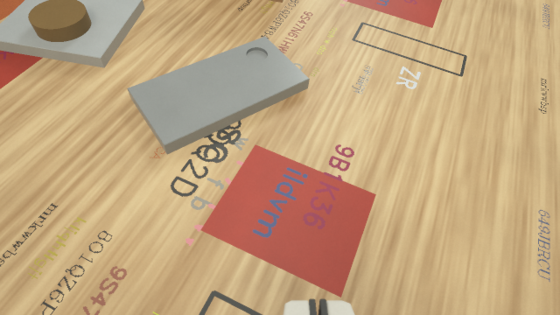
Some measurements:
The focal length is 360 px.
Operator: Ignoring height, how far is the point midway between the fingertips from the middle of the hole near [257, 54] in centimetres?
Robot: 22.6 centimetres.
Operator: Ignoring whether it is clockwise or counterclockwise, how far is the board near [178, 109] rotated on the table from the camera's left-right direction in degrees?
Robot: 36°.
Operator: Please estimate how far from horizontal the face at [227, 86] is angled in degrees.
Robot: 0°.
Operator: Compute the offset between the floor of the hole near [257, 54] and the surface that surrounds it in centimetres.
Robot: 0.3 centimetres.
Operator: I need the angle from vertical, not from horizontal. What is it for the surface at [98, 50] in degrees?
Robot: 89°.
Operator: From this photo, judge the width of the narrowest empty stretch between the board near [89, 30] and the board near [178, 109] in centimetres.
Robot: 4.4 centimetres.
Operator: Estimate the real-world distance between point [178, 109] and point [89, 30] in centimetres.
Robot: 12.5 centimetres.
